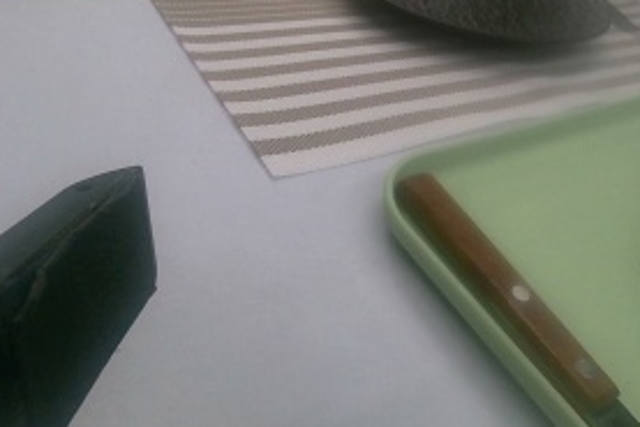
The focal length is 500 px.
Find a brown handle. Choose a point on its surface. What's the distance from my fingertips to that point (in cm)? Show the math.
Where the fingertips would meet: pixel (391, 204), depth ≈ 11.2 cm
Brown handle: pixel (555, 351), depth ≈ 14.2 cm
Ahead = object depth - fingertip depth = 14.2 - 11.2 = 3.0 cm
Right of the fingertips ≈ 5.0 cm
Down from the fingertips ≈ 4.4 cm
Distance = sqrt(ahead^2 + right^2 + down^2) = sqrt(3.0^2 + 5.0^2 + 4.4^2) = 7.3 cm
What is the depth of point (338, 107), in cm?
25.2
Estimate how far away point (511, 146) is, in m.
0.239
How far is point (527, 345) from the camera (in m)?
0.147
